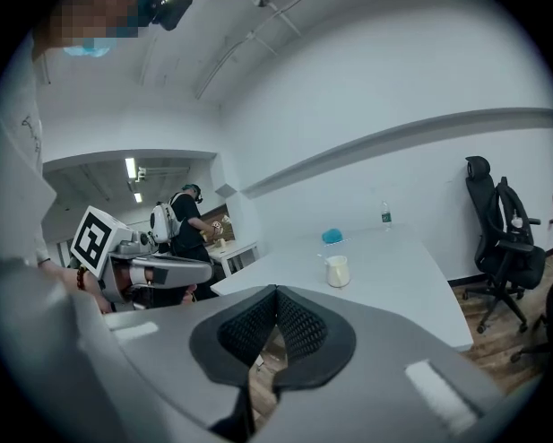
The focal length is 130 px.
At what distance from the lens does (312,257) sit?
754mm

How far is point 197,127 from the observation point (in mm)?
1518

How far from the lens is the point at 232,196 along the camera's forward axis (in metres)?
1.924

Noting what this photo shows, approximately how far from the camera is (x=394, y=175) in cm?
84.2

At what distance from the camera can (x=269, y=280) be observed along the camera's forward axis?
62.5 cm

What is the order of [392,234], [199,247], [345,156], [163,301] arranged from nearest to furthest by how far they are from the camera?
[163,301]
[392,234]
[345,156]
[199,247]

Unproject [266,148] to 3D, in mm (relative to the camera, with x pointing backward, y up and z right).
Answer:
(-1410, 820, -112)

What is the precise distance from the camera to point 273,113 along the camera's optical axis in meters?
1.256

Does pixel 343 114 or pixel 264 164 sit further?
pixel 264 164

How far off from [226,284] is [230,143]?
187.6 centimetres

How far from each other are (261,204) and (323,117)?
123.9 cm

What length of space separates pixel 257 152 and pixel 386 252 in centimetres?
156.4

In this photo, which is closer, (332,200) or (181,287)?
(181,287)

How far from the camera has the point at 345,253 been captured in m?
0.681

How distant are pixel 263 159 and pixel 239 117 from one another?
0.796 meters

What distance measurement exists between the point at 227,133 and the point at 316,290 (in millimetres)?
2247

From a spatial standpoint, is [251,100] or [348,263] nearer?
[348,263]

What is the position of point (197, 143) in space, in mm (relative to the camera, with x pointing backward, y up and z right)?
(-1528, 1054, -1062)

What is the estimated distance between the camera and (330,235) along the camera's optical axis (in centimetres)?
91.8

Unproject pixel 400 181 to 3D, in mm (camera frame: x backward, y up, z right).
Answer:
(-825, 317, 978)

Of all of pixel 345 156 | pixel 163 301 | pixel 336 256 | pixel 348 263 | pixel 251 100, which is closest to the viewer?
pixel 163 301

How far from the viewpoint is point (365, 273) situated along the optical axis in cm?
45.2

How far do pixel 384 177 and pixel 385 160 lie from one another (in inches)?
5.27
